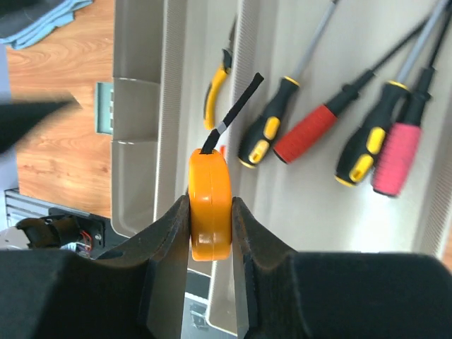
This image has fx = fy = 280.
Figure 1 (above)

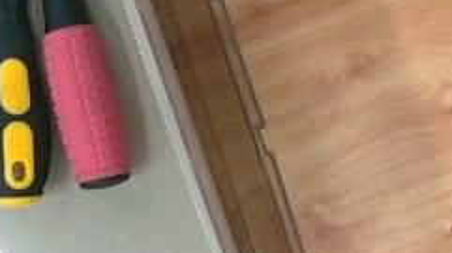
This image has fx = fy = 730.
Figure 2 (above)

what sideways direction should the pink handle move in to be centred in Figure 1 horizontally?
Left.
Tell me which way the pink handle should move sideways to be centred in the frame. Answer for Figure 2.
Right.
